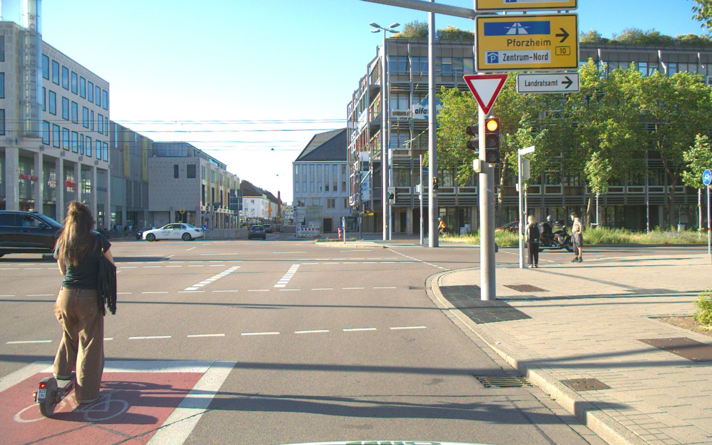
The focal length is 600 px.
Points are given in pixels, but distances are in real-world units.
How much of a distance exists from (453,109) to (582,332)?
164 ft

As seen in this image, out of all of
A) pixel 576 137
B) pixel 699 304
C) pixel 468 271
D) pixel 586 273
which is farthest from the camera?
pixel 576 137

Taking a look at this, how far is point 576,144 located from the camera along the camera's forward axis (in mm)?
56945

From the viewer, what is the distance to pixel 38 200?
65.2m

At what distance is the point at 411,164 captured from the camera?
216ft

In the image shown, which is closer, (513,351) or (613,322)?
(513,351)

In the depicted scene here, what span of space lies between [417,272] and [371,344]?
9725 millimetres

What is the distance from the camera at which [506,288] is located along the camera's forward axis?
13.2 m

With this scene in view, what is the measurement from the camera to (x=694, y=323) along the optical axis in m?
8.33

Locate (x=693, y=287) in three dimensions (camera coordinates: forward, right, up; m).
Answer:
(12.28, 6.80, -1.34)

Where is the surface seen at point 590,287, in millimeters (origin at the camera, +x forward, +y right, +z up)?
(12691, 4858, -1386)

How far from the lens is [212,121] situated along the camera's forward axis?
3335 cm

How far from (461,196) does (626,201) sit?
19636 mm

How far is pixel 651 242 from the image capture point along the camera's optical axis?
30463 mm

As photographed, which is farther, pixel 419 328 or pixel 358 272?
pixel 358 272

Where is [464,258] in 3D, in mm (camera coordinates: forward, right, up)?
(22816, 3929, -1448)

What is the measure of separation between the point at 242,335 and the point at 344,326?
1.51 meters

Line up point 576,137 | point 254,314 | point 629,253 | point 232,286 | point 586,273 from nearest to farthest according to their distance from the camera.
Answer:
1. point 254,314
2. point 232,286
3. point 586,273
4. point 629,253
5. point 576,137

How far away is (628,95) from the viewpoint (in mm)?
56100

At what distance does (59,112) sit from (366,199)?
37325mm

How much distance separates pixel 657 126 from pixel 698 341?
235 feet

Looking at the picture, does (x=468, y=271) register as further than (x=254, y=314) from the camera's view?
Yes

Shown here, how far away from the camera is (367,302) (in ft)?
36.1
